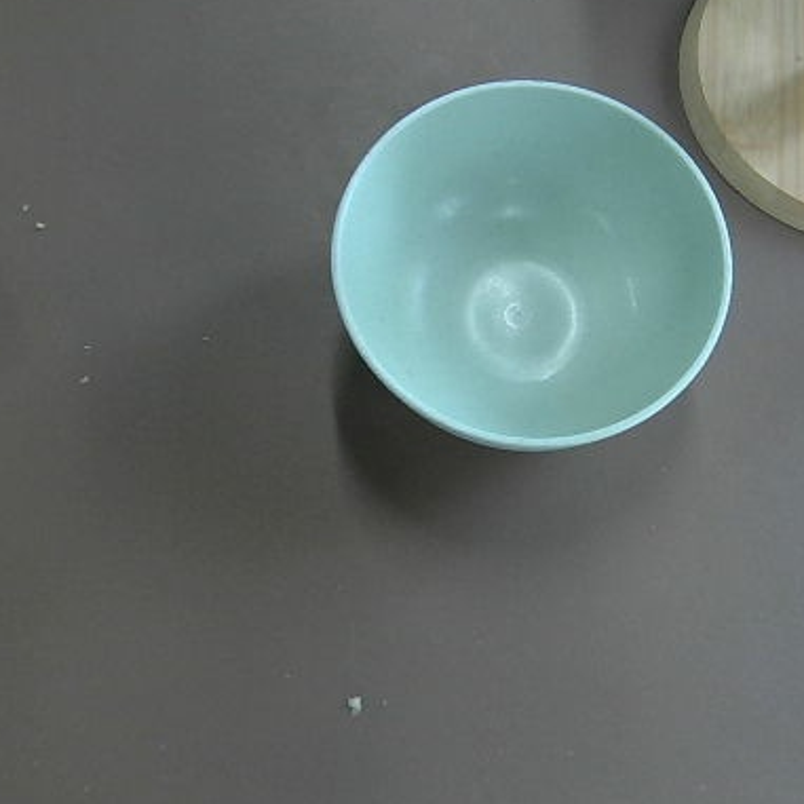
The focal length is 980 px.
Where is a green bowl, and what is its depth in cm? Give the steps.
Pixel: (530, 245)
Edge pixels: (394, 127), (668, 401)
Span in the image = √((668 − 394)² + (401 − 127)²) = 387 px
True span ≈ 13.2 cm
Depth = focal length × true span ÷ span in the image = 980 × 13.2 ÷ 387 = 33.4 cm
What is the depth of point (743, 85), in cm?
40.0
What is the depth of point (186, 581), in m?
0.35
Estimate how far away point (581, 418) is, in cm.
33.0
